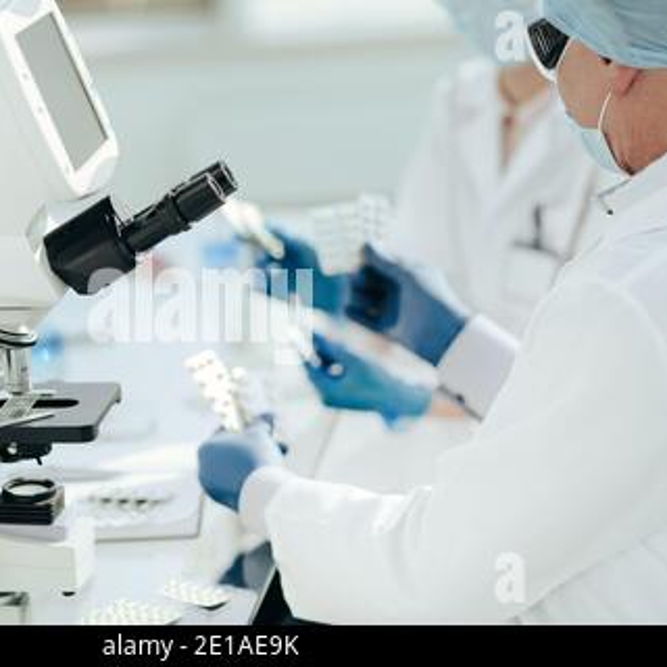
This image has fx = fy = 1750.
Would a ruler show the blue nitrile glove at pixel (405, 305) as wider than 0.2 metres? no
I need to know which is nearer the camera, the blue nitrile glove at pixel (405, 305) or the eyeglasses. the eyeglasses
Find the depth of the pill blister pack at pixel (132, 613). 1.65 metres
